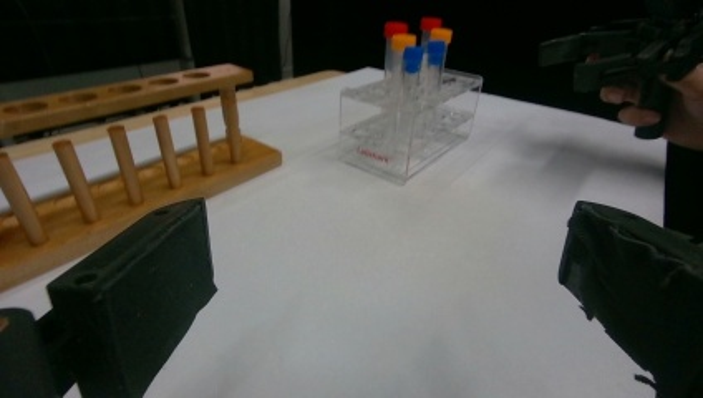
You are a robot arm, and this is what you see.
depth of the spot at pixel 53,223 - 241mm
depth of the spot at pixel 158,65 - 1643mm
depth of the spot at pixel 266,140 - 410mm
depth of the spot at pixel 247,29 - 2379mm
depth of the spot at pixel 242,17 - 2318mm
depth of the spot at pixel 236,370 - 176mm
